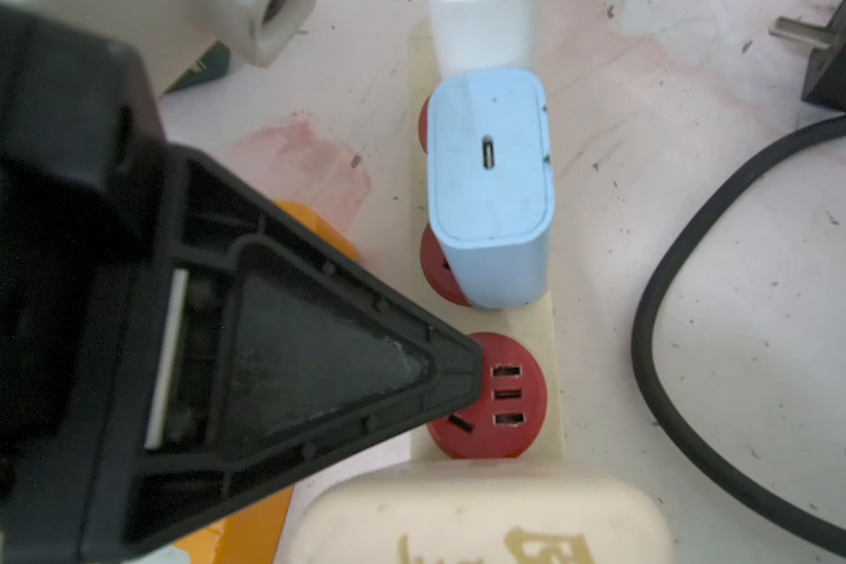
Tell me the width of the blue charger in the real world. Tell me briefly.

To fit around the blue charger, the fingers should spread 3.3 centimeters.

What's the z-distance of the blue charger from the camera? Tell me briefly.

Looking through the camera, the blue charger is about 12.3 centimeters away.

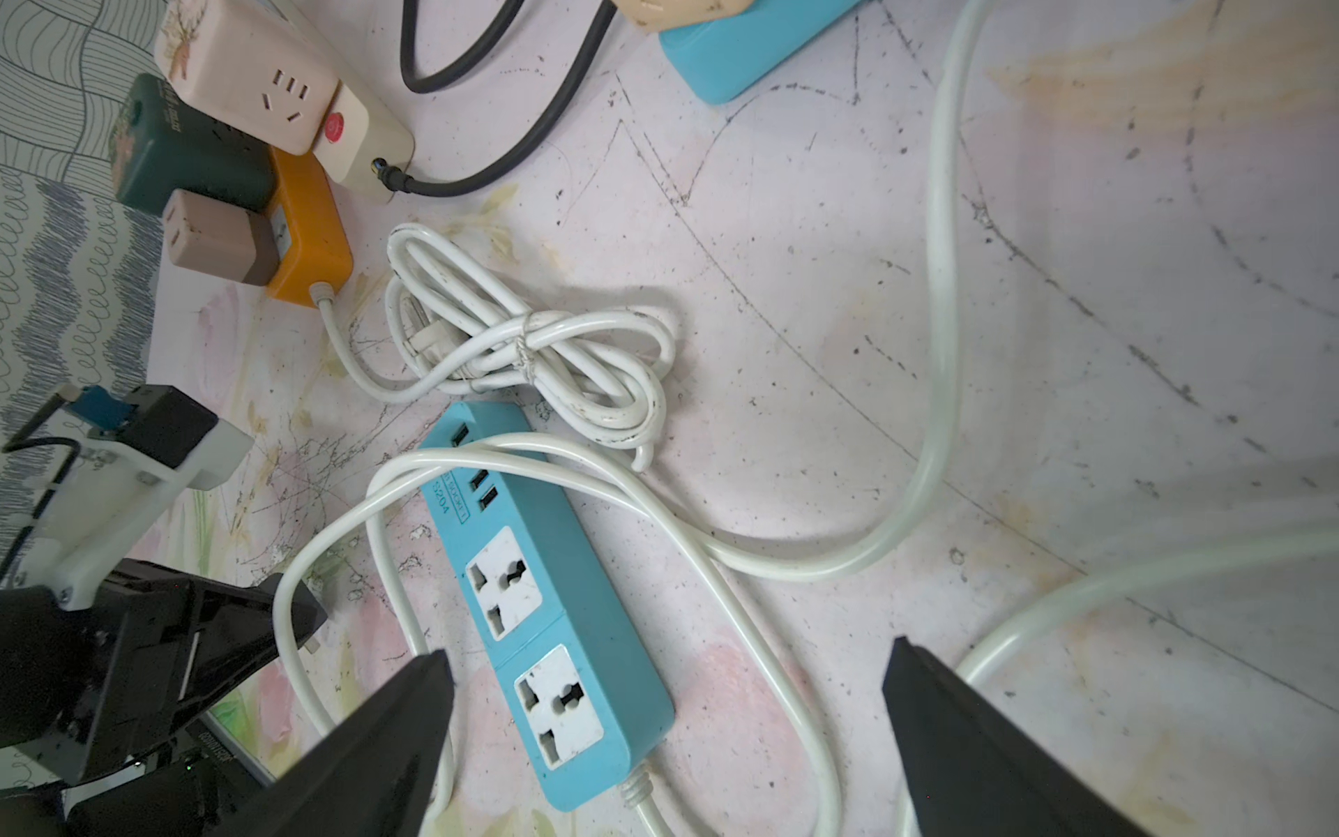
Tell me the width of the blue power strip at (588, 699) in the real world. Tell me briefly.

To fit around the blue power strip at (588, 699), the fingers should spread 5.8 centimeters.

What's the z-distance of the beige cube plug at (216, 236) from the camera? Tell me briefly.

Looking through the camera, the beige cube plug at (216, 236) is about 27.4 centimeters away.

